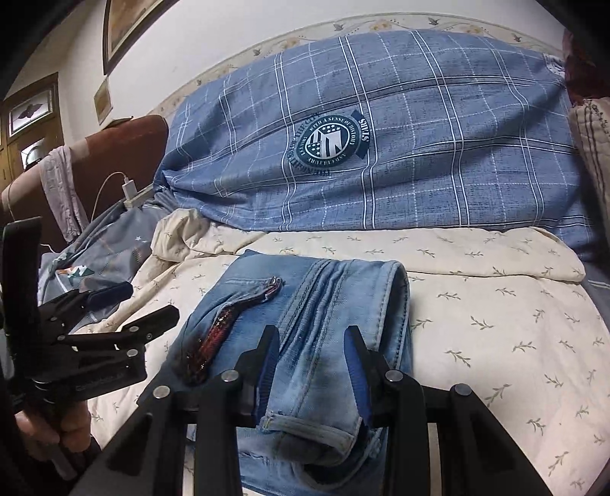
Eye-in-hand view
Operator: For the log: distance between pixel 419,305 and the jeans seen at 305,305? Answer in centimeters.
Robot: 12.9 centimetres.
Operator: For the log: distance between pixel 248,330 and the red beaded strip seen at 217,332? Answer in centimeters.
Robot: 2.6 centimetres.
Operator: For the log: distance between pixel 316,295 and pixel 166,346? Answer in centimeters.
Robot: 22.3 centimetres.
